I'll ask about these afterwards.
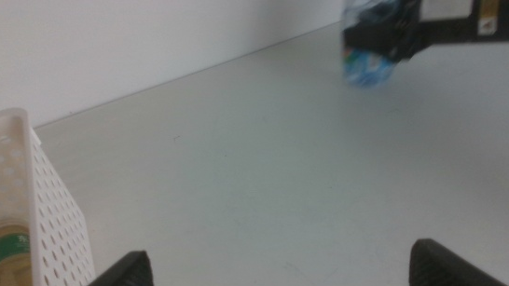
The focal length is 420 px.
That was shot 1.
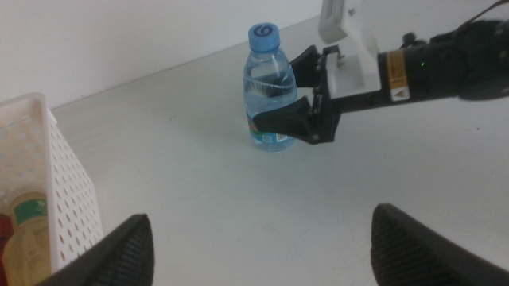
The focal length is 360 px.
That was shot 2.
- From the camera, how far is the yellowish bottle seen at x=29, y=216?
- 37.8cm
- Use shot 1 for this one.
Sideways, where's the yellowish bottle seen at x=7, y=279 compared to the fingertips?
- 22.7cm to the left
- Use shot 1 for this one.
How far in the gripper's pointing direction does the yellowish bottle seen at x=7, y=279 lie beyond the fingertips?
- 20.0cm
